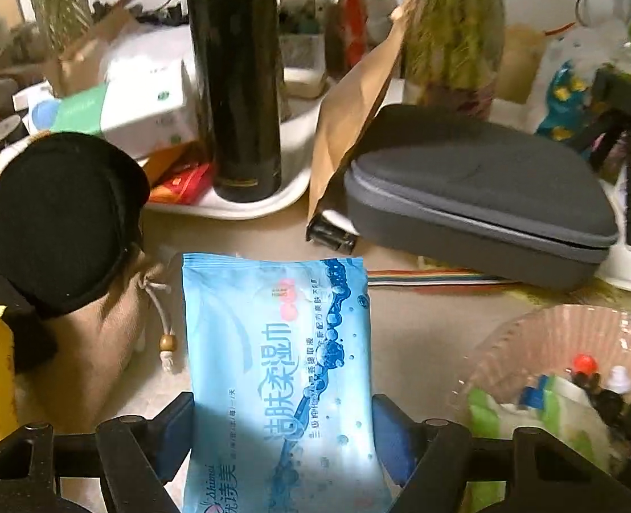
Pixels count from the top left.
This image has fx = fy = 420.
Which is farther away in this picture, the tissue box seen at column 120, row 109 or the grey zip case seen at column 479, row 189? tissue box
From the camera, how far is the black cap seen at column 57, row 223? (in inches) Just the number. 9.7
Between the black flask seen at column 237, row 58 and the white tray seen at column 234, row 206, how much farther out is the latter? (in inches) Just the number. 3.6
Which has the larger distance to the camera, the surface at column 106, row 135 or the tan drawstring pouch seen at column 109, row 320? surface at column 106, row 135
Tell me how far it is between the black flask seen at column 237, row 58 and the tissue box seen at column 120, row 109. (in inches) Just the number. 4.9
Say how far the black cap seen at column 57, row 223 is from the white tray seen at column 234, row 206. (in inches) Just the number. 6.5
